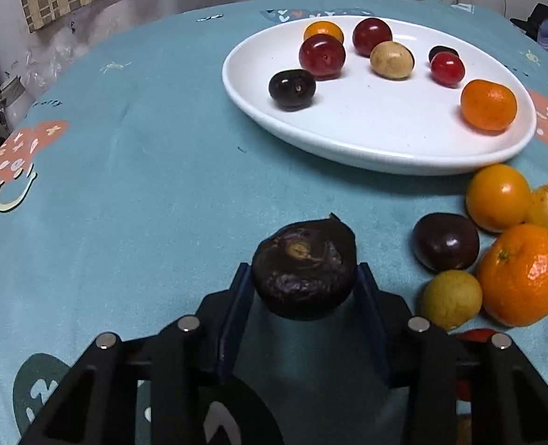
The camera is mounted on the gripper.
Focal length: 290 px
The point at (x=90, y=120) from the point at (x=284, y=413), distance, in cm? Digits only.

29

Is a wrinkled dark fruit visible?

Yep

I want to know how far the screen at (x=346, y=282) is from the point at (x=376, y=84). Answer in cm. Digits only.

Not in frame

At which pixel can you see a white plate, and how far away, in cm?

(x=378, y=152), 12cm

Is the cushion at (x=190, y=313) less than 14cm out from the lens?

Not in the image

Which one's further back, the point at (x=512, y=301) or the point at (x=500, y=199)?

point at (x=500, y=199)

